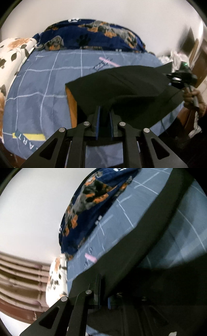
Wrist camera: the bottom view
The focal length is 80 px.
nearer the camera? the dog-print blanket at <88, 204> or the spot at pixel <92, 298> spot at pixel <92, 298>
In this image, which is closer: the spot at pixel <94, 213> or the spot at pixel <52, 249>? spot at pixel <94, 213>
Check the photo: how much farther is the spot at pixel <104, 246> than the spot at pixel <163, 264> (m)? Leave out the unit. 0.163
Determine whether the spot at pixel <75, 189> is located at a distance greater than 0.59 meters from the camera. No
